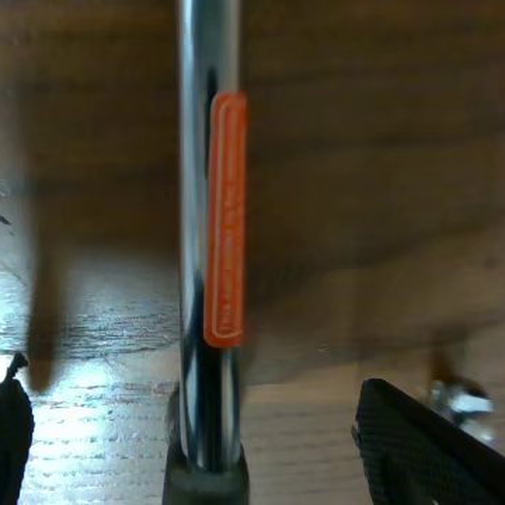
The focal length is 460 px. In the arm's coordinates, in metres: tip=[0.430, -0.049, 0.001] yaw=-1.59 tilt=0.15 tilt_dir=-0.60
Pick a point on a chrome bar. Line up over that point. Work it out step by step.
Chrome bar: at (202, 414)
Spot straight below the gripper: (186, 388)
Error right in the image ~ 0.000 m
Error up in the image ~ 0.018 m (measured in the arm's xy plane; from this camera angle, the point appears below the landing spot)
Image right, in the arm's axes = (cos(yaw), sin(yaw)) = (cos(-1.59), sin(-1.59)) = (-0.019, -1.000)
Image up, in the arm's axes = (-sin(yaw), cos(yaw)) = (1.000, -0.019)
Move = error right * image right + error up * image up = 0.000 * (-0.019, -1.000) + 0.018 * (1.000, -0.019) = (0.018, 0.000) m
Goal = tip + move = (0.430, -0.049) + (0.018, 0.000) = (0.448, -0.049) m
Length of the move = sqrt(0.018**2 + 0.000**2) = 0.018 m
Lined up before moving (within 0.02 m)? 0.018 < 0.02, so yes
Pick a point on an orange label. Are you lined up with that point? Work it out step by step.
Orange label: at (225, 279)
Spot straight below the gripper: (186, 388)
Error right in the image ~ 0.003 m
Error up in the image ~ 0.039 m
Image right, in the arm's axes = (cos(yaw), sin(yaw)) = (cos(-1.59), sin(-1.59)) = (-0.019, -1.000)
Image up, in the arm's axes = (-sin(yaw), cos(yaw)) = (1.000, -0.019)
Move = error right * image right + error up * image up = 0.003 * (-0.019, -1.000) + 0.039 * (1.000, -0.019) = (0.039, -0.004) m
Goal = tip + move = (0.430, -0.049) + (0.039, -0.004) = (0.469, -0.053) m
Length of the move = sqrt(0.039**2 + (-0.004)**2) = 0.039 m
Lined up (within 0.02 m)? 0.039 >= 0.02, so no
